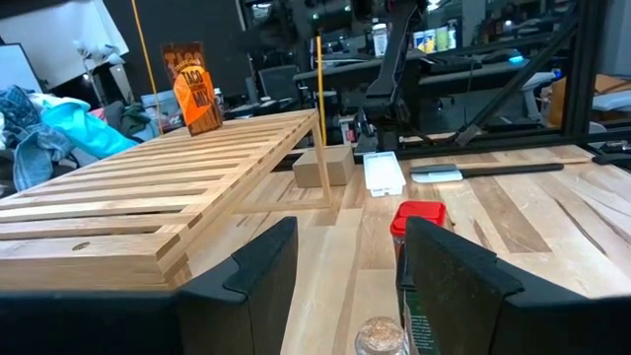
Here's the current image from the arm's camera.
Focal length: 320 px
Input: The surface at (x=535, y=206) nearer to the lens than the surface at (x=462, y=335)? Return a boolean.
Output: False
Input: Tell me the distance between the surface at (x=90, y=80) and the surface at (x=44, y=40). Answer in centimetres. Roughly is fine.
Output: 60 centimetres
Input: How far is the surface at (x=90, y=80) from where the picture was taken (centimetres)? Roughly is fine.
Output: 361 centimetres
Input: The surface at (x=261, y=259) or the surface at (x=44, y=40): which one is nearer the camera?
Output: The surface at (x=261, y=259)
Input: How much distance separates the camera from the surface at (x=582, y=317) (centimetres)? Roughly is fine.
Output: 4 centimetres
